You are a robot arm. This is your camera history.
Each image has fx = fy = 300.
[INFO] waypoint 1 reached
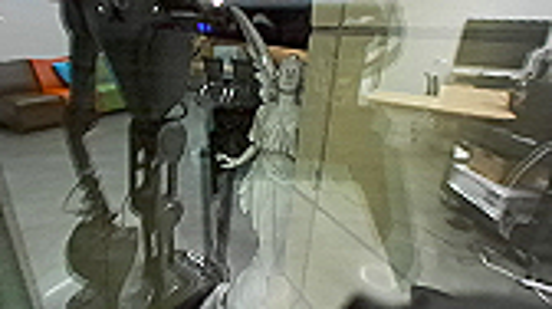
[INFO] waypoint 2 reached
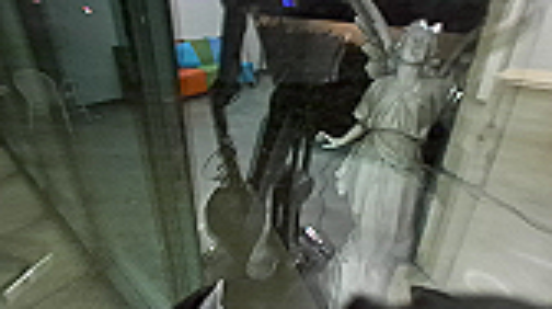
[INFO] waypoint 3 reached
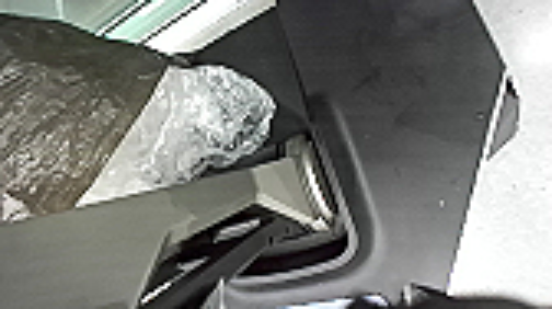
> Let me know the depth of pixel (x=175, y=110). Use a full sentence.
The camera depth at pixel (x=175, y=110) is 0.272 meters.
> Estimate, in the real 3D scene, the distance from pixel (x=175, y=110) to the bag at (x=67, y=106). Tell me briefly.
Straight-line distance, pixel (x=175, y=110) to the bag at (x=67, y=106): 0.087 meters.
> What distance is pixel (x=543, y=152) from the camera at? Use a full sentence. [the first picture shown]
The distance from the camera to pixel (x=543, y=152) is 0.313 meters.
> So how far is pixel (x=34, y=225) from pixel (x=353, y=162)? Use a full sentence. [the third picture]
The actual distance between pixel (x=34, y=225) and pixel (x=353, y=162) is close to 0.322 meters.
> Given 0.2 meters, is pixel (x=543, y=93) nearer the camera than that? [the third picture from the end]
No
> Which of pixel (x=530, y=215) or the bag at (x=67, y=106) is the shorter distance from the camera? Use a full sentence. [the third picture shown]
In the depth comparison of pixel (x=530, y=215) and the bag at (x=67, y=106), the closer one is the bag at (x=67, y=106).
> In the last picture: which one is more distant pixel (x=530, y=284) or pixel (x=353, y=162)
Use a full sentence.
Of pixel (x=530, y=284) and pixel (x=353, y=162), the more remote from the camera is pixel (x=530, y=284).
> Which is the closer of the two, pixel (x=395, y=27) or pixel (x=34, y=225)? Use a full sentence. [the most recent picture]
Of pixel (x=34, y=225) and pixel (x=395, y=27), the one nearer the lens is pixel (x=34, y=225).
